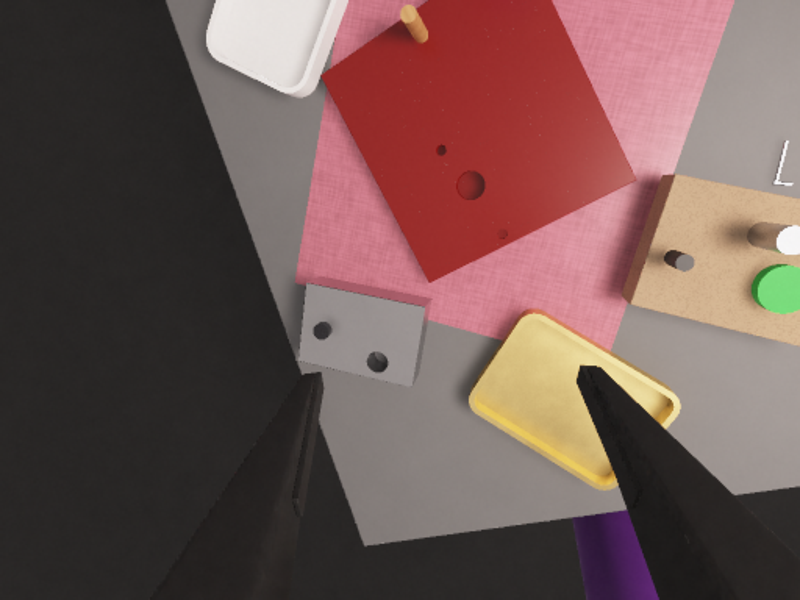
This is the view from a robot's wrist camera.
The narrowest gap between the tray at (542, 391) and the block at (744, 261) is 1.8 inches.
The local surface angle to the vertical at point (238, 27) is 90°.
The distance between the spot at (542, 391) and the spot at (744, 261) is 7.3 inches.
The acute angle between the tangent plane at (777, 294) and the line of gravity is 90°.
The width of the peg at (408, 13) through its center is 0.5 inches.
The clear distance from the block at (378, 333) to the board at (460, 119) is 0.6 inches.
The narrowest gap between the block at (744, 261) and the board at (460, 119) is 0.8 inches.
